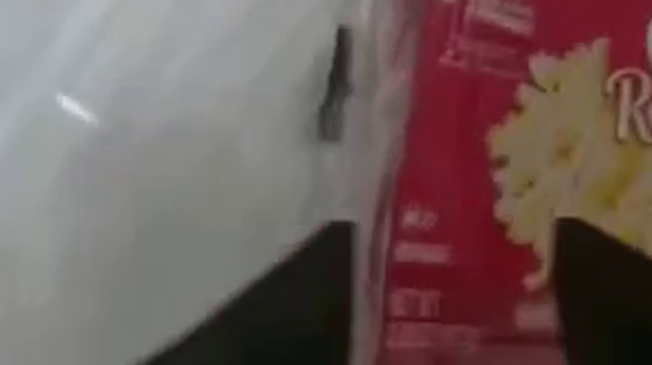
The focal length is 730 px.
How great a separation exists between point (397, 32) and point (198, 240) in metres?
0.055

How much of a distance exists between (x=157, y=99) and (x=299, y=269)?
6.1 cm

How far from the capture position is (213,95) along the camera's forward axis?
0.455 feet

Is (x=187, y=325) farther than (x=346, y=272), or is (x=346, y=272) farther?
(x=187, y=325)

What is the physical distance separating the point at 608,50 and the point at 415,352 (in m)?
0.069

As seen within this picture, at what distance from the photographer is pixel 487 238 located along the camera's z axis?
13.2 cm

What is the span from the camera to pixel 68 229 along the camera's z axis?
13.3 cm

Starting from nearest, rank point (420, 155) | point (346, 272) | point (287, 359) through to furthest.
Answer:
point (287, 359)
point (346, 272)
point (420, 155)

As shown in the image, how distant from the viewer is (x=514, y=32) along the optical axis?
0.133 meters

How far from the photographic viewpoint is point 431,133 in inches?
5.08

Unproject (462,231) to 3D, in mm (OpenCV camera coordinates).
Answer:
(25, 9, 131)

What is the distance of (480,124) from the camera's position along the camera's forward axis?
0.131 m

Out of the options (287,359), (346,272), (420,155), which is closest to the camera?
(287,359)

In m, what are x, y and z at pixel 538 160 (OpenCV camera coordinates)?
(0.040, -0.004, 0.135)

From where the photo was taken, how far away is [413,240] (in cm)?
12.9

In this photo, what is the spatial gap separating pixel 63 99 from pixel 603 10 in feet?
0.339

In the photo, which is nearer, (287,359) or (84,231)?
(287,359)

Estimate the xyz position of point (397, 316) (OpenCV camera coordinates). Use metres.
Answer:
(0.013, 0.024, 0.129)

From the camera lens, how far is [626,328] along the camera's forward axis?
8.0cm

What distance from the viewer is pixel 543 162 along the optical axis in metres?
0.135

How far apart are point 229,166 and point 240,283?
0.072ft

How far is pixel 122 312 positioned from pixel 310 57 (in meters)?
0.059

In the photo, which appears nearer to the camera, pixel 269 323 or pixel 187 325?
pixel 269 323
